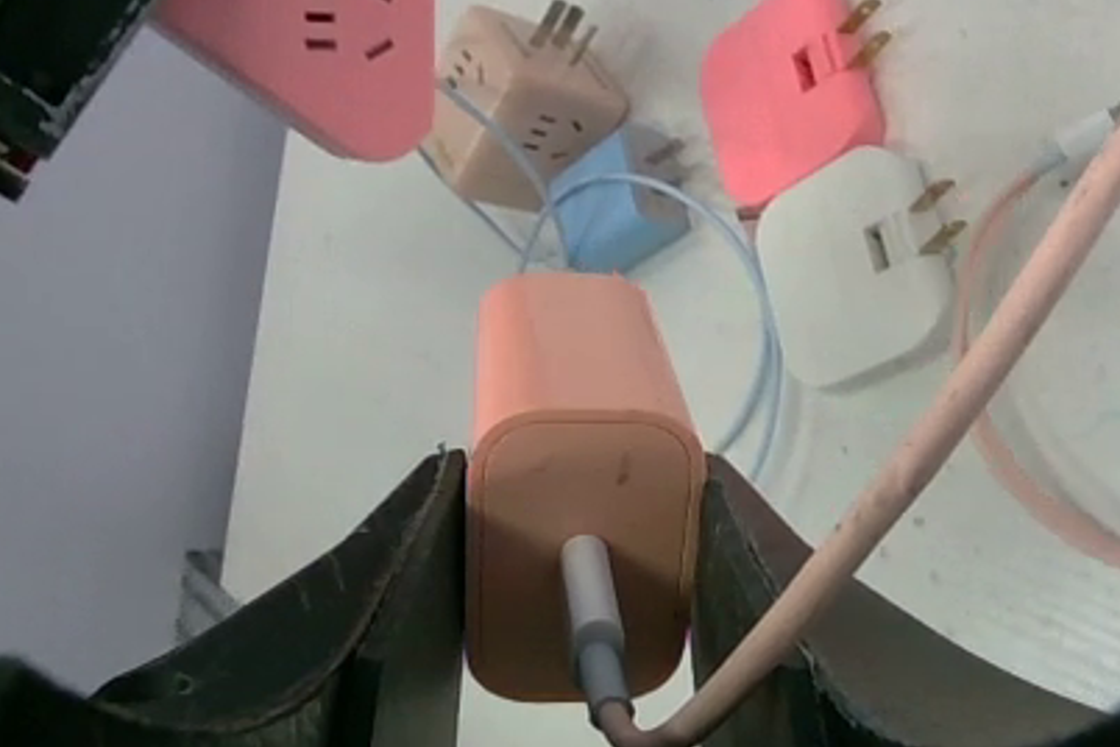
What are the coordinates, in meters, of the plug in a camera-centered frame with axes x right, y down, z forward? -> (-0.002, 0.008, 0.124)
Provide the 3D position vector of the loose adapters in the camera's frame, axes x right, y down, z forward, in meters. -> (0.063, -0.082, 0.344)
